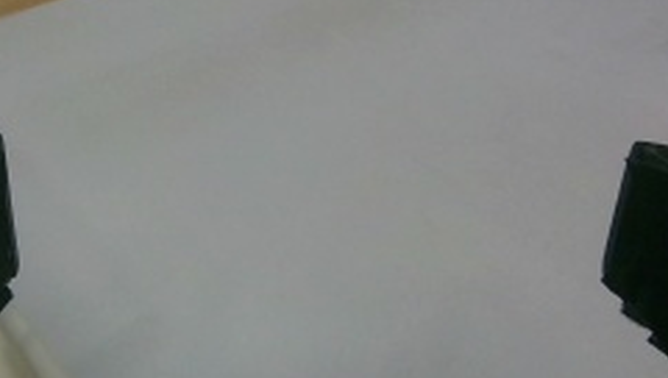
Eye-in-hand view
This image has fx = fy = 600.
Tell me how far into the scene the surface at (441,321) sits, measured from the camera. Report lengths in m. About 0.220 m from the camera.
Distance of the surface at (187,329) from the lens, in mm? About 205 mm.
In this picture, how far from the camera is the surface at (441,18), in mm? The camera is 393 mm from the surface at (441,18).
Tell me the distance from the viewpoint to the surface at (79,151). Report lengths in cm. Close to 26.7 cm.
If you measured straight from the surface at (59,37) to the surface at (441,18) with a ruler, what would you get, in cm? Approximately 24.1 cm.
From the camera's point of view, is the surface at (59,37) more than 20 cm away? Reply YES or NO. YES.
